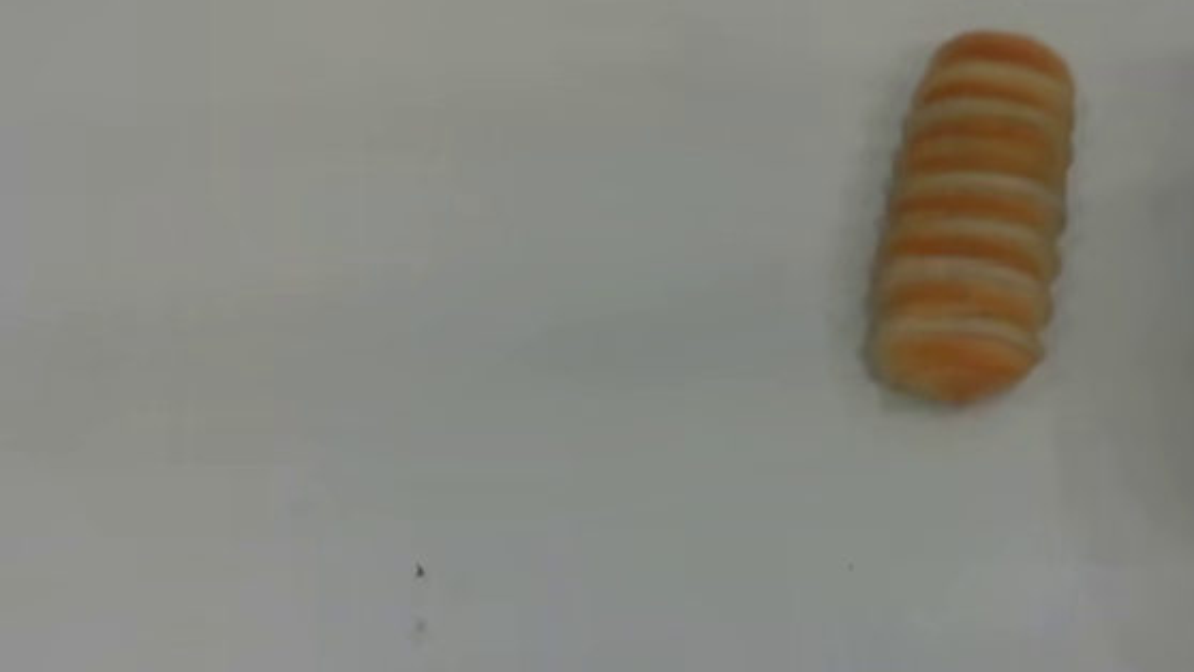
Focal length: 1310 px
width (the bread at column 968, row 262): 61 millimeters.
